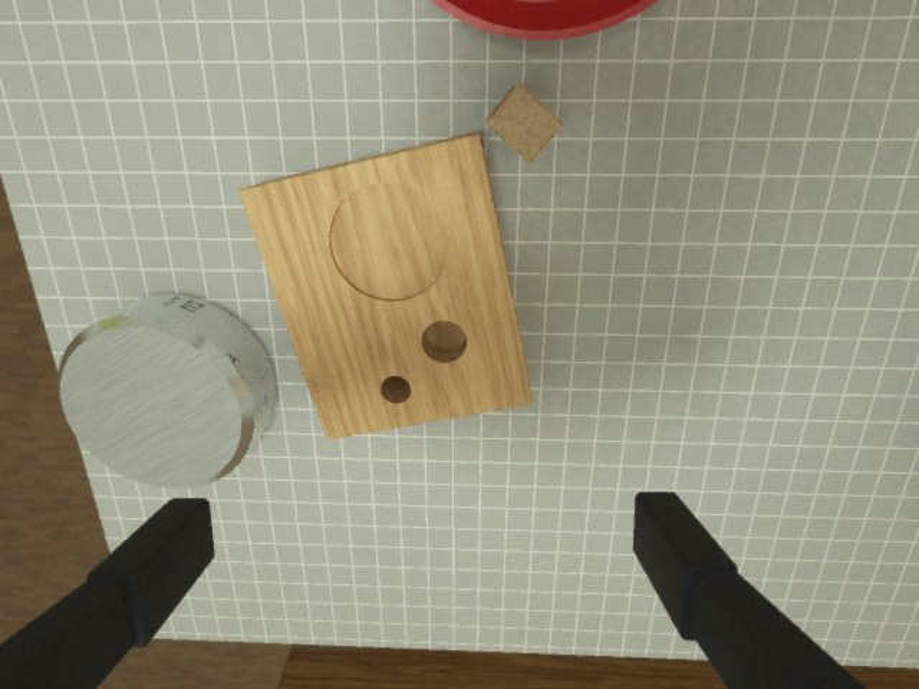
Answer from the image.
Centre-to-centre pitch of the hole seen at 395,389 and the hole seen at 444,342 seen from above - 3 cm
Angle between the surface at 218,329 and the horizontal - 90 degrees
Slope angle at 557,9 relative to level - 64 degrees
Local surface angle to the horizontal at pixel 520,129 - 0 degrees
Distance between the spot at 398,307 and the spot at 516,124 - 9 cm
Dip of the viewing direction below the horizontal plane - 68 degrees
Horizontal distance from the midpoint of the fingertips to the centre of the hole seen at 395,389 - 3 cm
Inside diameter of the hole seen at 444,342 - 2 cm
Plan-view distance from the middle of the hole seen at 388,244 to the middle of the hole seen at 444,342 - 4 cm
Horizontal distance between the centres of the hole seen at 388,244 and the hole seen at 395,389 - 6 cm
